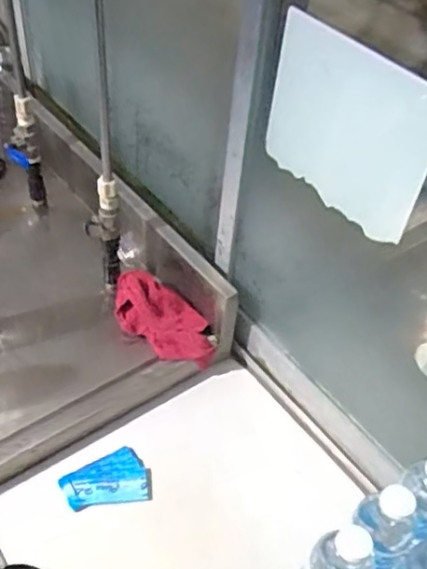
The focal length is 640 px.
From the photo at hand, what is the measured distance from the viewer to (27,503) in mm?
755

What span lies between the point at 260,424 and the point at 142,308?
23.4cm

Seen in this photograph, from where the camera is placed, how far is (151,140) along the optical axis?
1017 mm

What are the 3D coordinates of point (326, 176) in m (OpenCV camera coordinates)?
(0.119, -0.113, 0.692)

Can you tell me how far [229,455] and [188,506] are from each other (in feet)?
0.321

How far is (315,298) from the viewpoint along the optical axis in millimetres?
818

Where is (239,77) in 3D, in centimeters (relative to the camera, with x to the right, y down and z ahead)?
(2.7, -22.7, 71.9)

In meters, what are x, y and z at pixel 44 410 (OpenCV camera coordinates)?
(-0.229, 0.171, 0.835)

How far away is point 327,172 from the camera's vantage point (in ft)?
2.260

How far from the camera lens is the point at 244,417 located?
0.889 metres

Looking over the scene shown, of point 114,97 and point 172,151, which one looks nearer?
point 172,151

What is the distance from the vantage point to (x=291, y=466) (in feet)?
2.768

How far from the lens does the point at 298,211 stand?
76.3 centimetres

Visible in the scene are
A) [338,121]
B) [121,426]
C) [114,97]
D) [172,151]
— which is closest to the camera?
[338,121]

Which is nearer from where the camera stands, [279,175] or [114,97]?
[279,175]

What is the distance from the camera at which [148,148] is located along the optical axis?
103.2cm

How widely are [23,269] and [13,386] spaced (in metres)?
0.243

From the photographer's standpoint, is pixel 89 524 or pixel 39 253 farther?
pixel 39 253

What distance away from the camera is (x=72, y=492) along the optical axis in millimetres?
770

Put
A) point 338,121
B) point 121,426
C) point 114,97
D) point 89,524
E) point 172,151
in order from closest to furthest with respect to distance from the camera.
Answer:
point 338,121 < point 89,524 < point 121,426 < point 172,151 < point 114,97

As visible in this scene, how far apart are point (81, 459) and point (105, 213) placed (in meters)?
0.332

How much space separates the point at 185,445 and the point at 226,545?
5.60 inches

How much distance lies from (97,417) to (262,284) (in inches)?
11.11
